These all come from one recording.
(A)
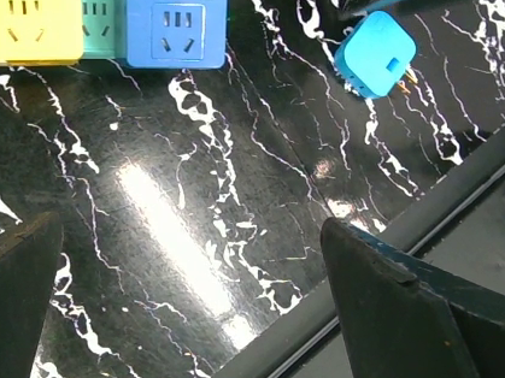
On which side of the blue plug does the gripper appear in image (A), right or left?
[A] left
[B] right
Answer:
[B]
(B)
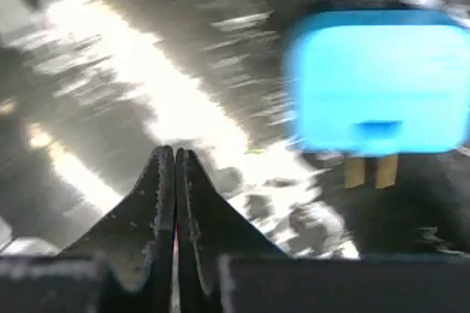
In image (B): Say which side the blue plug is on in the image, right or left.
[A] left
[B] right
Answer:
[B]
